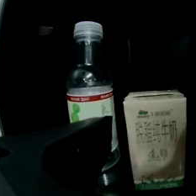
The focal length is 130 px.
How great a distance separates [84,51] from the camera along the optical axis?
0.169m

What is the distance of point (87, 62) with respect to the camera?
16.9cm

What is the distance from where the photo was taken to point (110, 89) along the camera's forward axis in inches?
6.61

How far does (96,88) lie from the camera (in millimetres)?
161

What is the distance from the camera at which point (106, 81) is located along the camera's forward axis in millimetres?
165

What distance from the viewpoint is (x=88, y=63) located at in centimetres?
16.9

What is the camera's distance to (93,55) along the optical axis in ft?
0.549

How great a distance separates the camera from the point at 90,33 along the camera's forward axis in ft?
0.523
